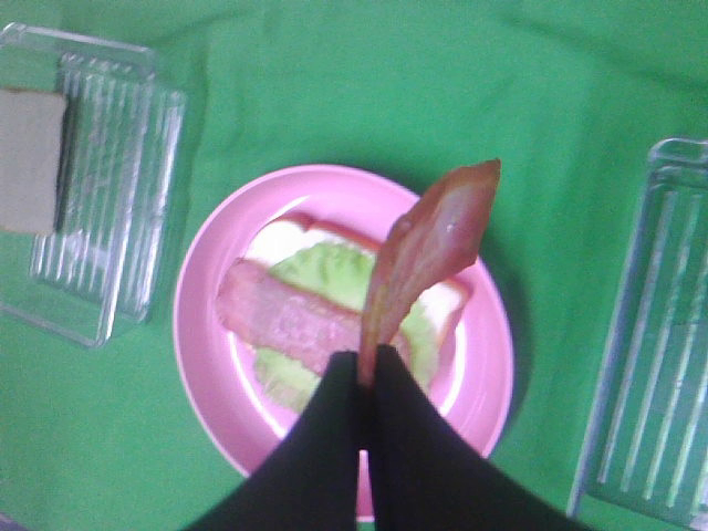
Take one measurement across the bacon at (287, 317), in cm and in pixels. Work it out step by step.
Physical span ≈ 4.0 cm
Opposite edges: (272, 347), (301, 290)
Span in pixels = √((301 - 272)² + (347 - 290)²) = 64 px
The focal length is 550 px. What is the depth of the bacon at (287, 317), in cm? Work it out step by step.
Depth = focal length × physical span / span in pixels = 550 × 4.0 / 64 = 34.4 cm
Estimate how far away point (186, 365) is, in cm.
34.9
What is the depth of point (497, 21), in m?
0.308
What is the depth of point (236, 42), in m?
0.363
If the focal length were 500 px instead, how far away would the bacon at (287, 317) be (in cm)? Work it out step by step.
Depth = focal length × physical span / span in pixels = 500 × 4.0 / 64 = 31.2 cm
